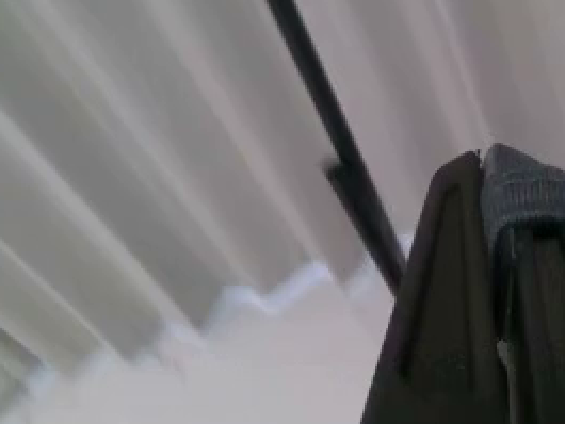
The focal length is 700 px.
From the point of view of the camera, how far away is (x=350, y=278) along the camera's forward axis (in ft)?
5.134

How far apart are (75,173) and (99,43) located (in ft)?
0.901

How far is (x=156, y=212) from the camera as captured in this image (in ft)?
5.001

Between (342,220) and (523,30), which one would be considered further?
(342,220)

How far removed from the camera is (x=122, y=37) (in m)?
1.275

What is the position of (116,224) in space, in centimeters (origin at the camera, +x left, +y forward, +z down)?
(32.4, 150.4, 2.5)

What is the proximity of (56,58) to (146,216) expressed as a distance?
368 millimetres

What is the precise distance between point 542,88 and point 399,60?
29.9cm

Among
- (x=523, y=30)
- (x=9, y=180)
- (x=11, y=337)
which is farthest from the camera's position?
(x=11, y=337)

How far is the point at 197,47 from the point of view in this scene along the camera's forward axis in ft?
4.156

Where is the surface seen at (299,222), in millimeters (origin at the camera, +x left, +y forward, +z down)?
(-43, 1480, 22)

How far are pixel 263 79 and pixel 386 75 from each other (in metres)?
0.230

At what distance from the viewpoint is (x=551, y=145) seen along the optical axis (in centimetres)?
139.0

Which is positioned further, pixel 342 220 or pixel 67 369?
pixel 67 369

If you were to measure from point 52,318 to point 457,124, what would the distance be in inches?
38.52

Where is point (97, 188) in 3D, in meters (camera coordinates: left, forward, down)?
(0.350, 1.458, -0.048)

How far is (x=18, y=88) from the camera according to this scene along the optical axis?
1.318 m

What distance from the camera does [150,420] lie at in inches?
61.20

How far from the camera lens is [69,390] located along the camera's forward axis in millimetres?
1723

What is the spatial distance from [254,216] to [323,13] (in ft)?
1.573

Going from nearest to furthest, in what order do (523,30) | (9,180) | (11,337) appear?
(523,30) < (9,180) < (11,337)

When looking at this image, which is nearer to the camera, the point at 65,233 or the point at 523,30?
the point at 523,30

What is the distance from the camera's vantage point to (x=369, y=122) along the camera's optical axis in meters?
1.367
